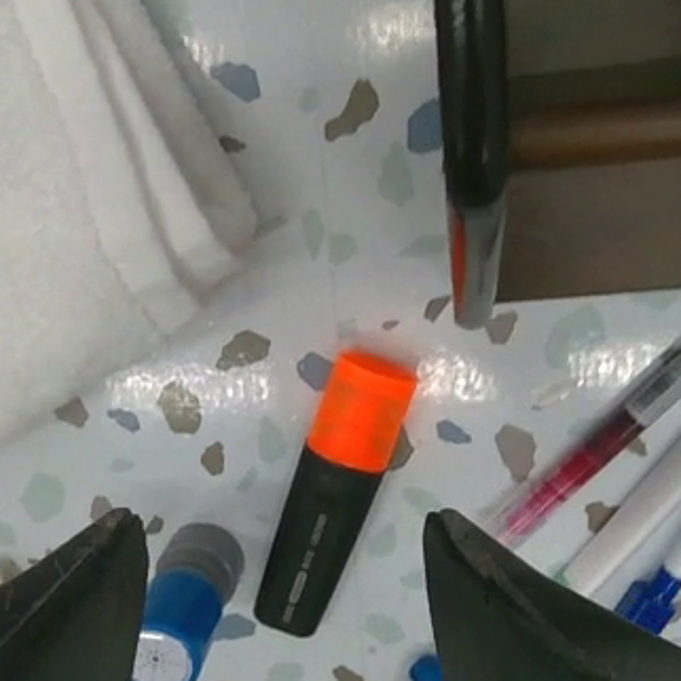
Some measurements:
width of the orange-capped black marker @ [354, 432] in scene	3 cm
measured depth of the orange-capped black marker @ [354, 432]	26 cm
